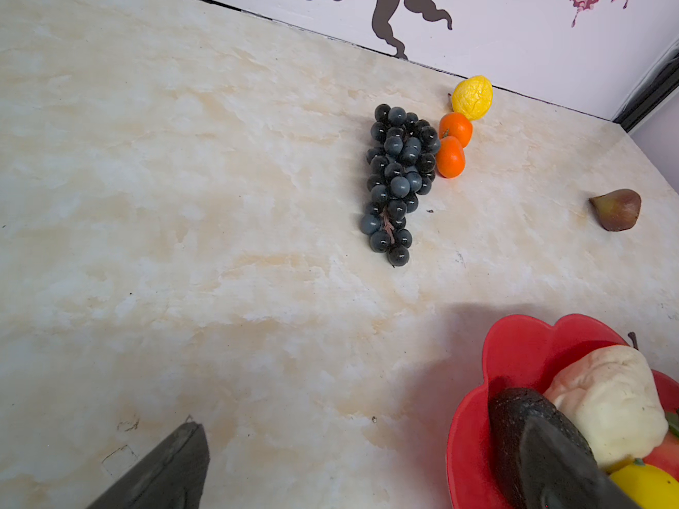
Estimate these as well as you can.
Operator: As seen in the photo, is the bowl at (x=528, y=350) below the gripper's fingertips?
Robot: No
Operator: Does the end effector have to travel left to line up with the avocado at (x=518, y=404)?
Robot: No
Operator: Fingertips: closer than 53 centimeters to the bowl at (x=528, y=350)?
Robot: Yes
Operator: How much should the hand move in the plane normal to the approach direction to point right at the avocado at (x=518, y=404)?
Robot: 4.0 inches right / 3.8 inches down
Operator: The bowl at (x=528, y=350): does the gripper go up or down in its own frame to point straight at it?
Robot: Down
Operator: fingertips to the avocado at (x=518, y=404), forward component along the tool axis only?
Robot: 3.7 inches
